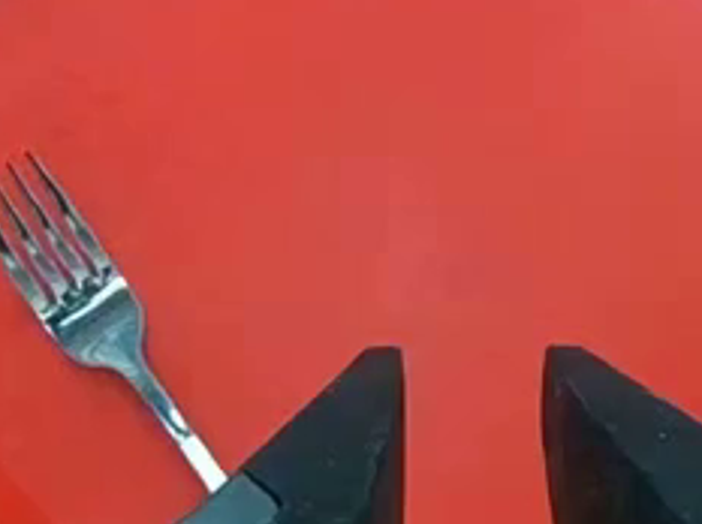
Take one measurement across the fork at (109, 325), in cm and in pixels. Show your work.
Actual size ≈ 2.5 cm
Opposite edges: (65, 355), (141, 305)
Size in the image = √((141 - 65)² + (355 - 305)²) = 91 px
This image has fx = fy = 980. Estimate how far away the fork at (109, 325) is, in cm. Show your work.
Depth = focal length × actual size / size in the image = 980 × 2.5 / 91 = 26.9 cm
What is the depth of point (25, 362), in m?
0.279
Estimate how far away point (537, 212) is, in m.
0.345
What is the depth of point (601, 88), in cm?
36.3
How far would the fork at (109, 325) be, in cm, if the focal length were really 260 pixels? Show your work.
Depth = focal length × actual size / size in the image = 260 × 2.5 / 91 = 7.1 cm
